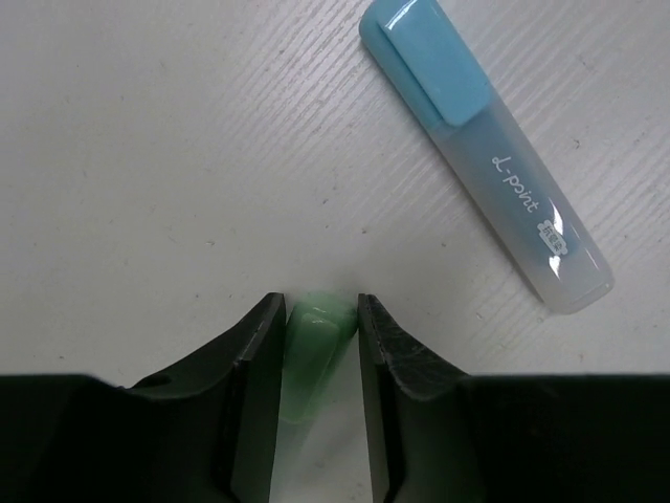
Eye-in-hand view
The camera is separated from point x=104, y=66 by 14.0 cm.
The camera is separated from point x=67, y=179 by 14.9 cm.
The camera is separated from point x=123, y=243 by 15.3 cm.
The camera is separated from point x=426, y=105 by 12.6 cm.
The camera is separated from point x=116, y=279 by 15.6 cm.
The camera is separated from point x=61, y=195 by 15.1 cm.
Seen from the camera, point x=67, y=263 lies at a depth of 15.6 cm.
